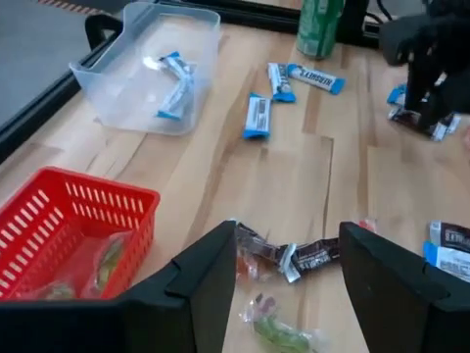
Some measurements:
The remaining forward travel before the fingers are even with the red basket at (x=71, y=206) is 17 cm.
For alignment with the red basket at (x=71, y=206), the direction of travel is left.
